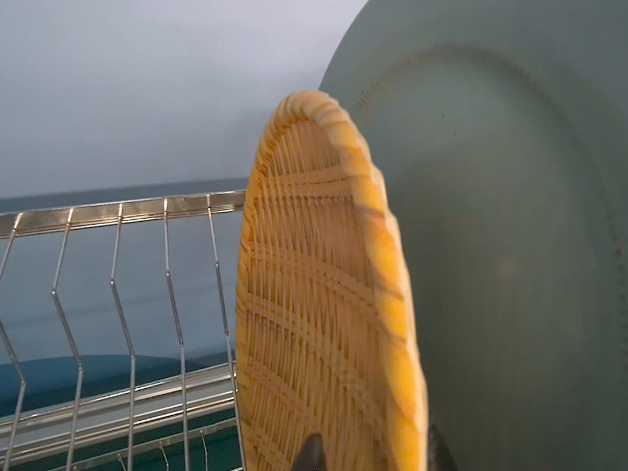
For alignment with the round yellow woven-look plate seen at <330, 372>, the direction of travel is left.
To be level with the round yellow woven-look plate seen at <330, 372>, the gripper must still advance 3.7 cm.
